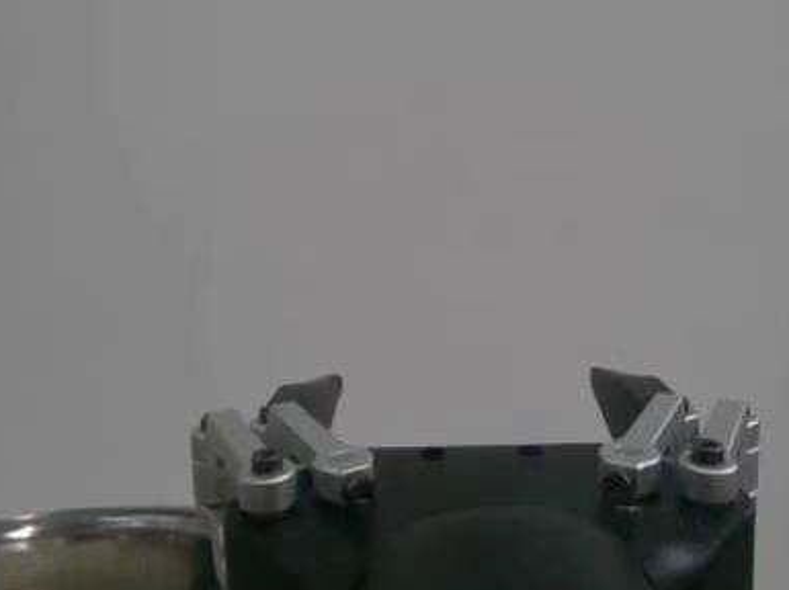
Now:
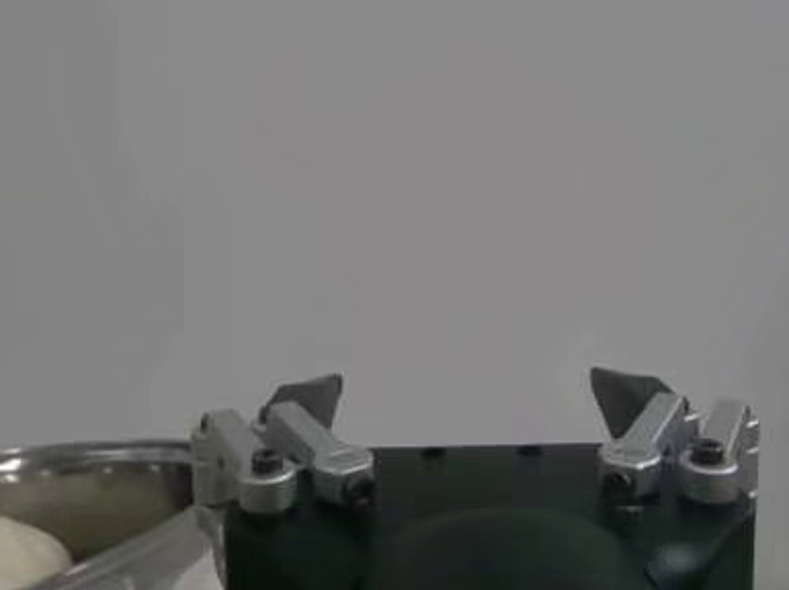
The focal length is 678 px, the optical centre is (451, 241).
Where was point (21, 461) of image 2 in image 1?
[34, 528]
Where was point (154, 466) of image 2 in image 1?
[169, 534]
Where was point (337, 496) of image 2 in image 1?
on the gripper
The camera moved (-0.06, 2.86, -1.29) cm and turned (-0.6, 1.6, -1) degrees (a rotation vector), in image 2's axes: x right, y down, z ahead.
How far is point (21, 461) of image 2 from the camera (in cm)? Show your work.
Match in image 1: (34, 528)
Lens distortion: small
Corrected for the turn = (34, 528) rotated by (0.6, -1.6, 1) degrees = (4, 517)
Parallax in y = 517 − 461 = 56 px
Pixels from centre = 517 − 241 = 276 px
Depth = (focal length × move down − pixels from centre × move ahead) / parallax = (678 × 2.86 − 276 × (-1.29)) / 56 = (1939.08 − (-356.04)) / 56 = 2295.12 / 56 = 41.0 cm
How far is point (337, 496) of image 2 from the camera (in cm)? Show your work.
Match in image 1: it moves with the camera, so can't triangulate
Estimated depth ≈ 14.9 cm
